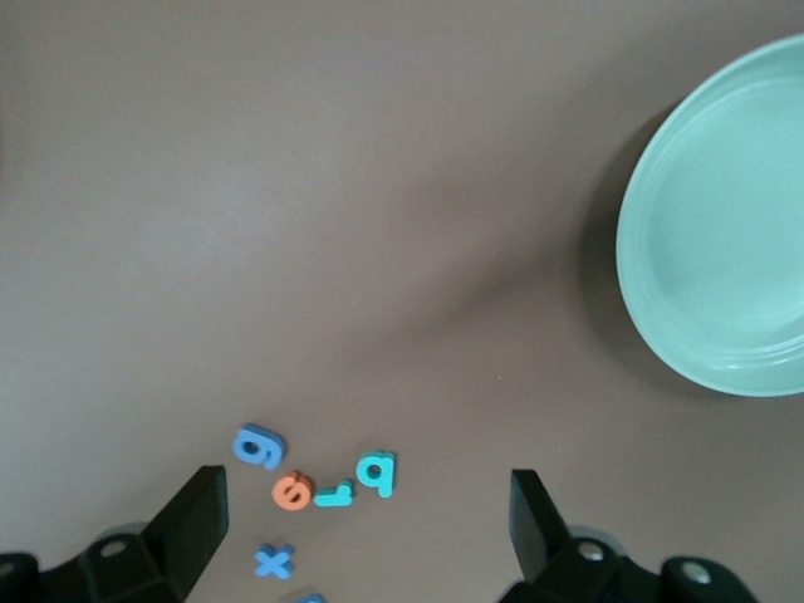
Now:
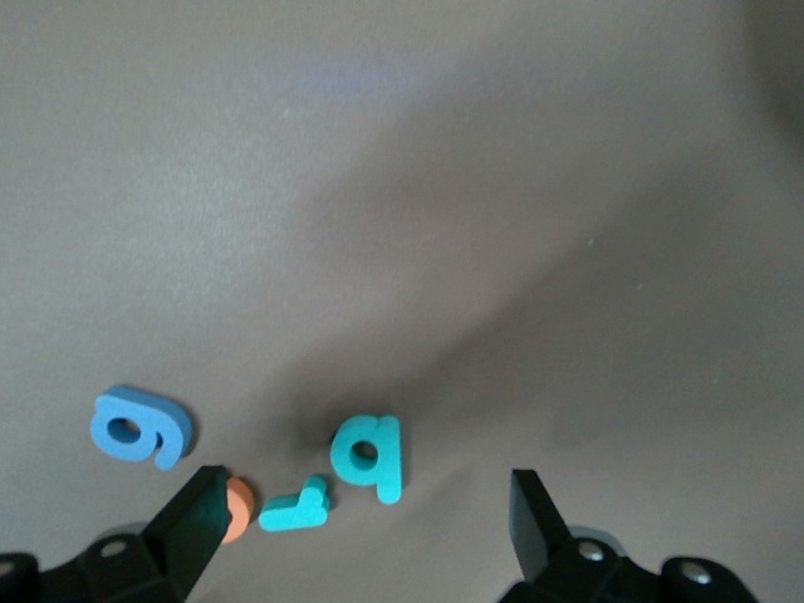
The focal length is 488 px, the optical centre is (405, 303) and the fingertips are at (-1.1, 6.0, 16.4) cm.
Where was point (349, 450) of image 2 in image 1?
[366, 468]
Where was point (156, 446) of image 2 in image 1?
[267, 457]
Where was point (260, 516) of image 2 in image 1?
[315, 497]
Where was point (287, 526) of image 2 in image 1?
[329, 504]
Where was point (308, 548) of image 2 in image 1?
[338, 517]
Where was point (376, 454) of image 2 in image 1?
[380, 471]
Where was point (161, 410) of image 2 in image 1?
[270, 438]
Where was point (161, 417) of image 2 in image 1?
[270, 442]
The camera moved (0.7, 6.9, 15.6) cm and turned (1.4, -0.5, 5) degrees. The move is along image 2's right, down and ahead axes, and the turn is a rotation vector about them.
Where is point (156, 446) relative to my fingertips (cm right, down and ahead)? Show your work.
Match in image 1: (267, 457)
Lens distortion: small
Corrected for the turn = (267, 457) rotated by (-1.4, 0.5, -5) degrees = (285, 481)
Parallax in x = 285 - 156 = 129 px
Pixels from centre = 285 - 405 = -120 px
Depth = (focal length * move right - pixels from centre * move ahead) / parallax = (488 * 0.7 - (-120) * 15.6) / 129 = (341.6 - (-1872)) / 129 = 2213.6 / 129 = 17.2 cm
Right of the camera = (x - centre x) * depth / focal length = (156 - 405) * 17.2 / 488 = -8.8 cm
Down from the camera = (y - centre y) * depth / focal length = (446 - 303) * 17.2 / 488 = 5.0 cm
From the fingertips = (right, down, depth) - fingertips = (-8.8, 5.0, 17.2) - (-1.1, 6.0, 16.4) = (-7.7, -1.0, 0.8) cm
Is that point where the fingertips would close? no
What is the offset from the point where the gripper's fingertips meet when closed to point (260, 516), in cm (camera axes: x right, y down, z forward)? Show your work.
Match in image 1: (315, 497)
Lens distortion: small
Corrected for the turn = (315, 497) rotated by (-1.4, 0.5, -5) degrees = (336, 518)
Parallax in x = 336 - 260 = 76 px
Pixels from centre = 336 - 405 = -69 px
Depth = (focal length * move right - pixels from centre * move ahead) / parallax = (488 * 0.7 - (-69) * 15.6) / 76 = (341.6 - (-1076.4)) / 76 = 1418 / 76 = 18.7 cm
Right of the camera = (x - centre x) * depth / focal length = (260 - 405) * 18.7 / 488 = -5.6 cm
Down from the camera = (y - centre y) * depth / focal length = (516 - 303) * 18.7 / 488 = 8.2 cm
From the fingertips = (right, down, depth) - fingertips = (-5.6, 8.2, 18.7) - (-1.1, 6.0, 16.4) = (-4.5, 2.2, 2.3) cm
Is that point where the fingertips would close? no
